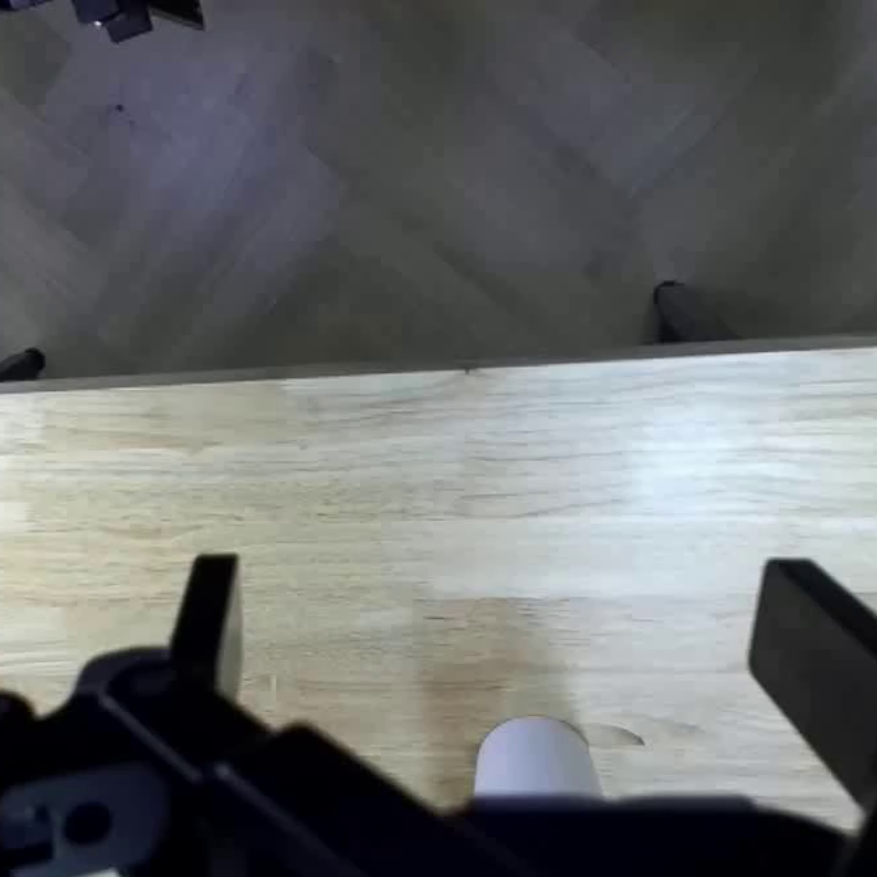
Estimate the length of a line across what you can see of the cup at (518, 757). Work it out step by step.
Actual size ≈ 6.6 cm
Edge pixels: (477, 757), (590, 757)
Size in pixels = 590 - 477 = 113 px
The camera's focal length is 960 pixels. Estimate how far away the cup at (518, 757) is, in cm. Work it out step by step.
Distance from the camera = focal length × actual size / size in pixels = 960 × 6.6 / 113 = 56.1 cm
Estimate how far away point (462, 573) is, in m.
0.558
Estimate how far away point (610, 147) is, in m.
1.234
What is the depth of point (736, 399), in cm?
50.0
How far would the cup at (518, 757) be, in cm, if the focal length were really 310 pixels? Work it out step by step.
Distance from the camera = focal length × actual size / size in pixels = 310 × 6.6 / 113 = 18.1 cm
